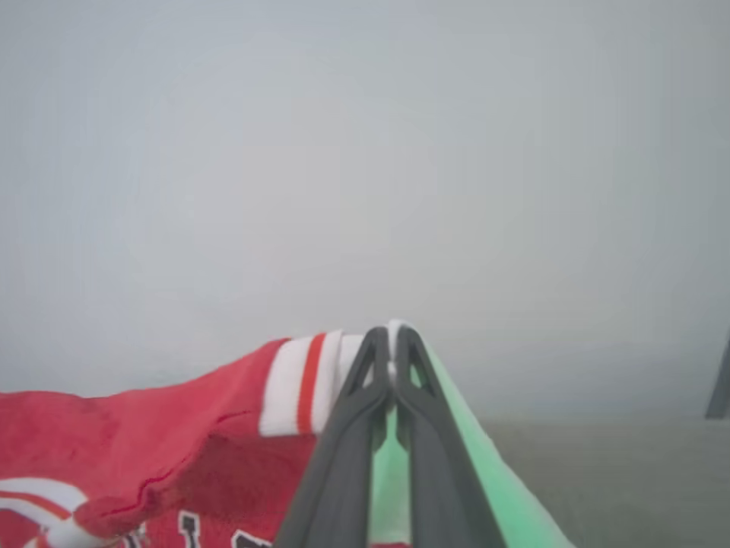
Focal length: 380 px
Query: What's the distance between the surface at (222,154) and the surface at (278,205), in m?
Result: I'd say 0.075 m.
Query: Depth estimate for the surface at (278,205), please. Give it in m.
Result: Somewhere near 0.429 m.
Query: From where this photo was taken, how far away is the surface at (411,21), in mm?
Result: That's 313 mm.
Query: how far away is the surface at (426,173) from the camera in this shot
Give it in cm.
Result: Looks like 37.5 cm.
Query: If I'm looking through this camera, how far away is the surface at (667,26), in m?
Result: That's 0.270 m.
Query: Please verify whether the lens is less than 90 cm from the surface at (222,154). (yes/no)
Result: yes
